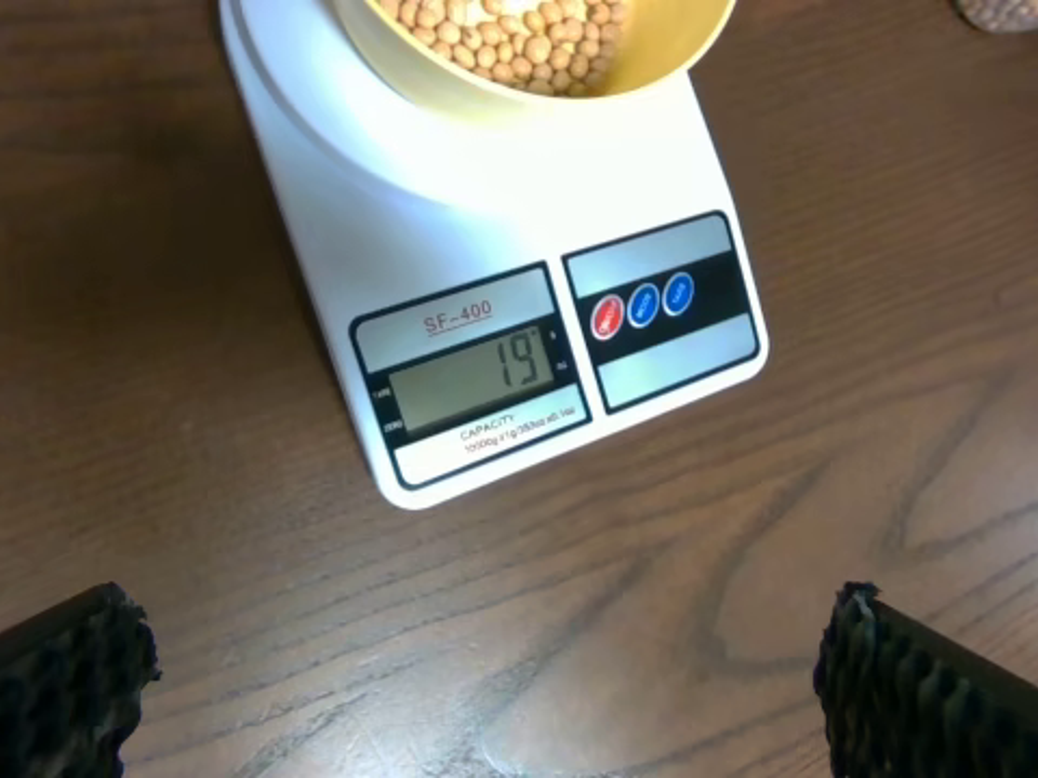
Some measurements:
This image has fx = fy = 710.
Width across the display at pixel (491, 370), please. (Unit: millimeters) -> Best guess: 18 mm.
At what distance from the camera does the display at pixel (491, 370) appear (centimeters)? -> Somewhere near 22.3 cm.
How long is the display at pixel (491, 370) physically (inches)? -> Estimated 2.0 in.
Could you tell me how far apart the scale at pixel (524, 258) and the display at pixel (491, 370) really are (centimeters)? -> About 3.8 cm apart.
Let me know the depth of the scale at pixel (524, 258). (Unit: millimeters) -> Around 226 mm.
